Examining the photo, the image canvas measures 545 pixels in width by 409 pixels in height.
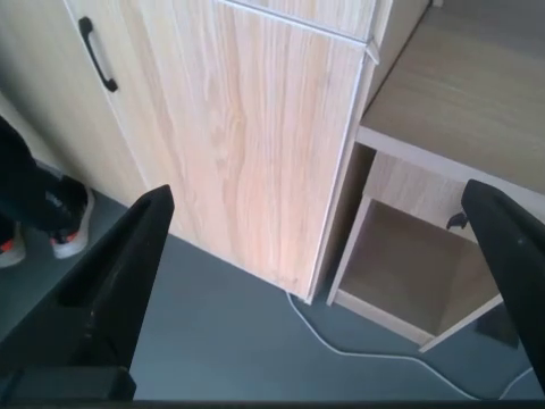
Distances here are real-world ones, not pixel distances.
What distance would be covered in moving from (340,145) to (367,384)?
69.7 centimetres

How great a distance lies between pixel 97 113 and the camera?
0.701m

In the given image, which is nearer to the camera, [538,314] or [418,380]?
[538,314]

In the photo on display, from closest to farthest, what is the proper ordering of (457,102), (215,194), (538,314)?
(538,314) → (457,102) → (215,194)

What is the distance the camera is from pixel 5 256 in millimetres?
1030

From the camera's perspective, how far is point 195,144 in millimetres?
620

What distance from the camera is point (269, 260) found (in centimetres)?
84.7

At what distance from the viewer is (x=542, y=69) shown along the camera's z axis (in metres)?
0.509

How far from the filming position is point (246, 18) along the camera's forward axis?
394 millimetres

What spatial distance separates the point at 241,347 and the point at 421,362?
46.9 centimetres

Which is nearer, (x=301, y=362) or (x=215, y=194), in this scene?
(x=215, y=194)

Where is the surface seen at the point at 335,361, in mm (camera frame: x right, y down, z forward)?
(164, 405, 933)

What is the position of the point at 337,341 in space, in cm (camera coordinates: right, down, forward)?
(17.5, 36.3, 96.2)

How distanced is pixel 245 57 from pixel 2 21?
470 mm

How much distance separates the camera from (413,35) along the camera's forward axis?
54.6 centimetres

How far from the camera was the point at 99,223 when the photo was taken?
116.1 centimetres

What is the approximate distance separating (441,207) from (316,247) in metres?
0.262

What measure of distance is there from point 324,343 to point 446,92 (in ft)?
2.321

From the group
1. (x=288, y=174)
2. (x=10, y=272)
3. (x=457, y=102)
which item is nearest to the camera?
(x=457, y=102)

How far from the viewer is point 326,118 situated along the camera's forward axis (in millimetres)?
448

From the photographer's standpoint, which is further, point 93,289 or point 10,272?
point 10,272

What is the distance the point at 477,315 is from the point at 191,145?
61.7 cm

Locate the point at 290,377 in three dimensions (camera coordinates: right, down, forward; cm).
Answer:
(4.7, 43.4, 91.2)
